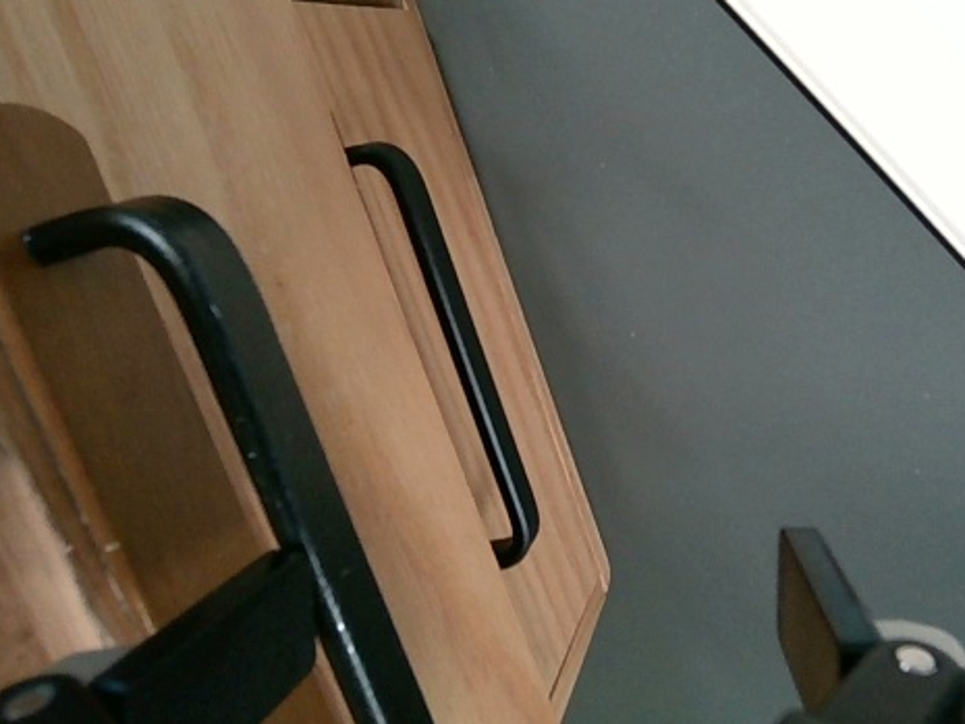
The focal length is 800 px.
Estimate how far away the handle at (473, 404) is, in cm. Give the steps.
Physical size ≈ 16.1 cm
Opposite edges: (376, 144), (528, 550)
Apparent size = sqrt((528 - 376)^2 + (550 - 144)^2) = 434 px
Distance from the camera = focal length * physical size / apparent size = 800 * 16.1 / 434 = 29.7 cm
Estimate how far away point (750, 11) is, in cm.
35.4
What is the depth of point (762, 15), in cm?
35.4
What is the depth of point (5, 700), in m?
0.10
